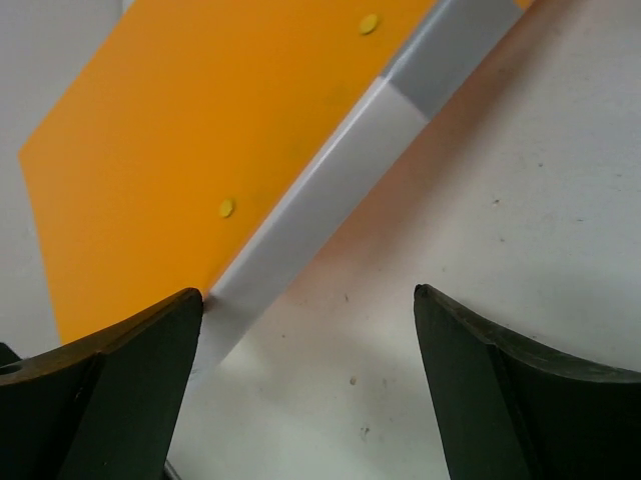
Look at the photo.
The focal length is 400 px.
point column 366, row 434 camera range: 21.8 cm
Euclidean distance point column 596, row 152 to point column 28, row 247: 67.8 cm
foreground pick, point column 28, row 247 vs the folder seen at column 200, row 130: The folder seen at column 200, row 130
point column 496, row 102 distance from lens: 16.0 cm
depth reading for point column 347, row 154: 12.8 cm
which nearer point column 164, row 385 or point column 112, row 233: Point column 164, row 385
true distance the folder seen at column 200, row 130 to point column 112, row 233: 6.9 cm
